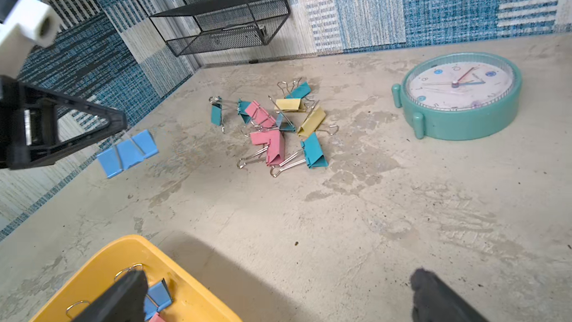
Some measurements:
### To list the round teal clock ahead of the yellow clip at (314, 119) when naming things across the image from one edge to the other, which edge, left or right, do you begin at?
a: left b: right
b

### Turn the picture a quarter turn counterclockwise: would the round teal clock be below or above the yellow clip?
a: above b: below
a

